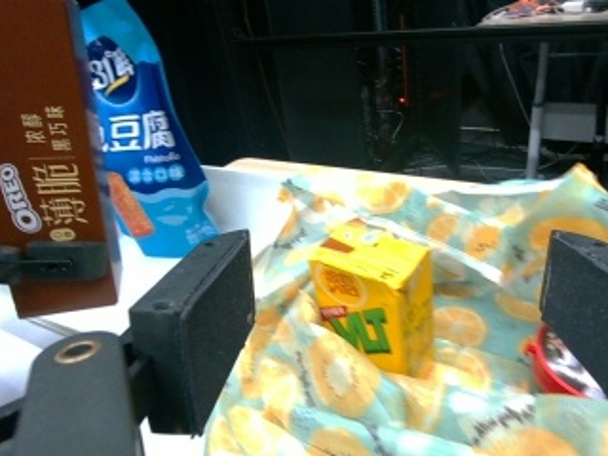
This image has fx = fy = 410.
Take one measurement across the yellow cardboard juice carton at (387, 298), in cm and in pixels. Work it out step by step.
True size: about 7.2 cm
Edge pixels: (316, 298), (432, 298)
Size in pixels = 432 - 316 = 116 px
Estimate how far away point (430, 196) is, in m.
0.30
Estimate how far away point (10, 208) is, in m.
0.23
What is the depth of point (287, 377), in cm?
24.9
